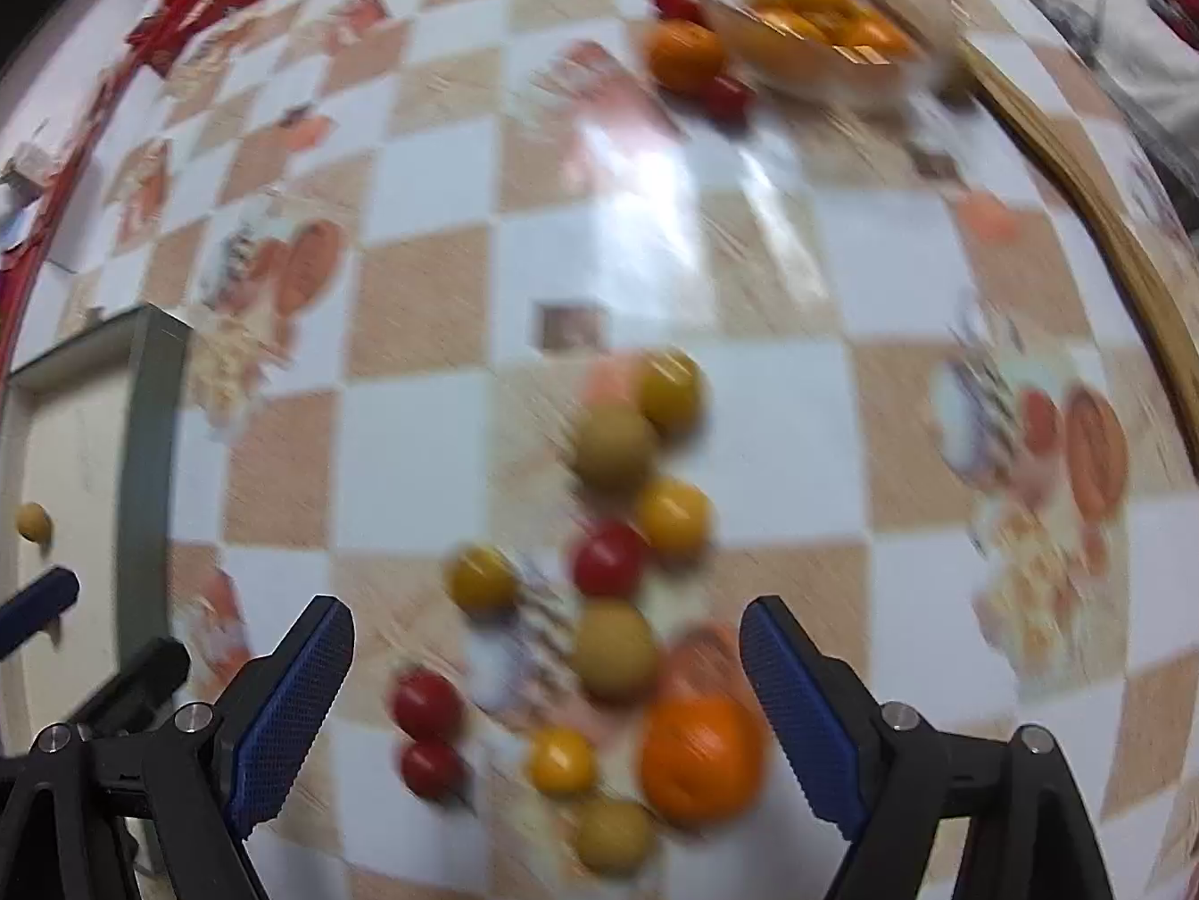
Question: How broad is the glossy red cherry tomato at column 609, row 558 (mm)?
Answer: The glossy red cherry tomato at column 609, row 558 is approximately 21 mm in width.

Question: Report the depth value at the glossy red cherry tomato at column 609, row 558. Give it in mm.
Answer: The camera is separated from the glossy red cherry tomato at column 609, row 558 by 153 mm.

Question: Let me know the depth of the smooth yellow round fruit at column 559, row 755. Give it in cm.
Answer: The smooth yellow round fruit at column 559, row 755 sits 14.7 cm from the camera.

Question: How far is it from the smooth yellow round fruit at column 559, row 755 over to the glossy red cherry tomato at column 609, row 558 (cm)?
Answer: Between the smooth yellow round fruit at column 559, row 755 and the glossy red cherry tomato at column 609, row 558, the distance is 6.2 cm.

